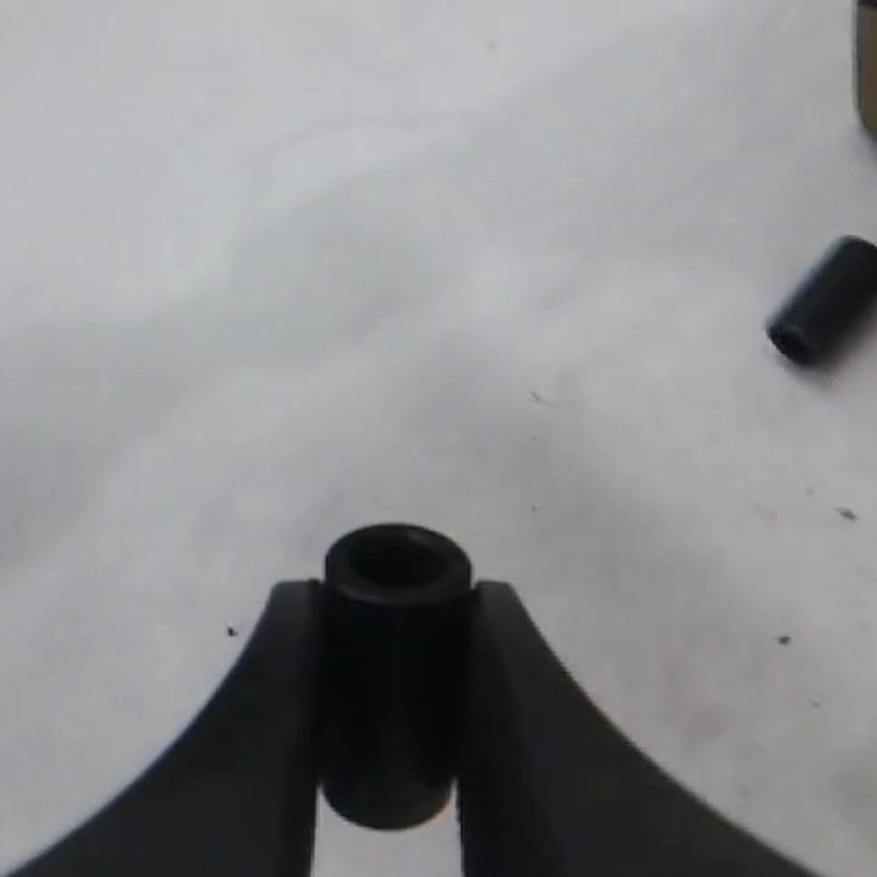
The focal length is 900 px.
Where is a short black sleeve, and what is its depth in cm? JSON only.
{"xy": [391, 742], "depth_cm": 11.2}
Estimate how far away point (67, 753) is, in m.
0.288
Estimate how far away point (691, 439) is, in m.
0.259
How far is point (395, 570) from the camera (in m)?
0.124
